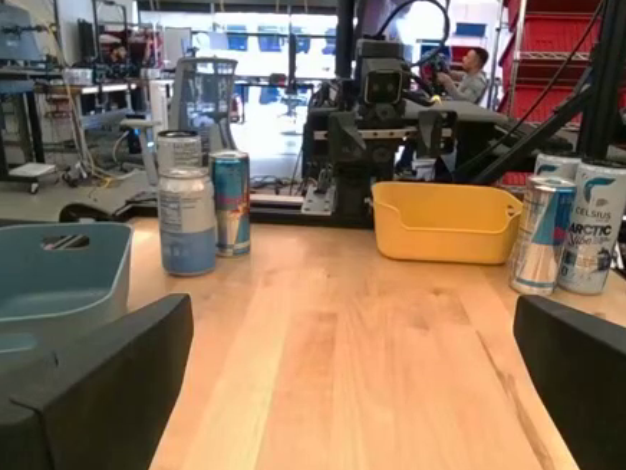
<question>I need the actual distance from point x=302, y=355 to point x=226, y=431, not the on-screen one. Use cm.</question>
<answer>10.6</answer>
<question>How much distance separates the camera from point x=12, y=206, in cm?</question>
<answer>321.4</answer>
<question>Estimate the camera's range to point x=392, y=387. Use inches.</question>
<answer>14.6</answer>
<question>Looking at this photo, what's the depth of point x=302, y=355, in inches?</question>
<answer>16.1</answer>
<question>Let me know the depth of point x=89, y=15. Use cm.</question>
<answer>404.8</answer>
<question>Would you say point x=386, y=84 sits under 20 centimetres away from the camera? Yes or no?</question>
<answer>no</answer>
